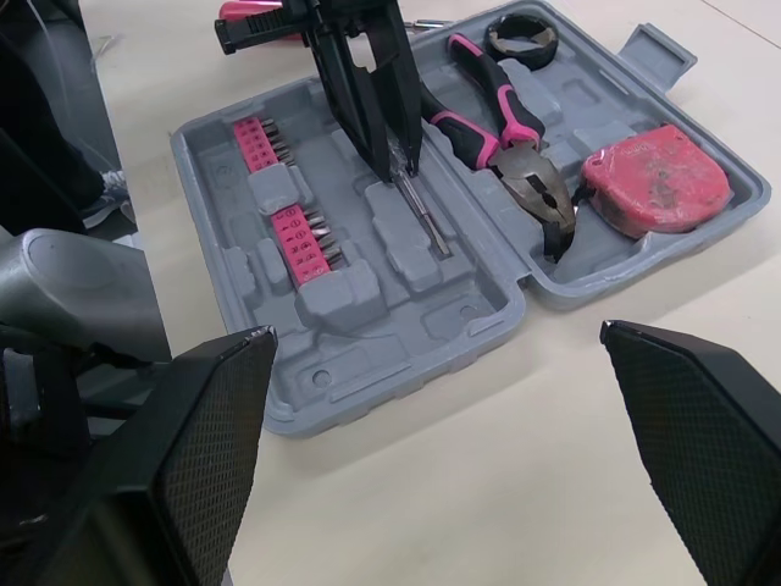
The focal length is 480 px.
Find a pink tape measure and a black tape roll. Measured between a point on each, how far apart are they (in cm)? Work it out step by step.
Pink tape measure: at (652, 182), depth ≈ 22.4 cm
Black tape roll: at (525, 38), depth ≈ 30.9 cm
Gap in the image plane ≈ 11.8 cm
Depth gap = 30.9 - 22.4 = 8.5 cm
Total distance = √(gap in the image plane² + depth gap²) = √(11.8² + 8.5²) = 14.5 cm
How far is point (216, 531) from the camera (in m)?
0.069
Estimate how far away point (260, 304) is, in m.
0.224
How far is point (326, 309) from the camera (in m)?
0.211
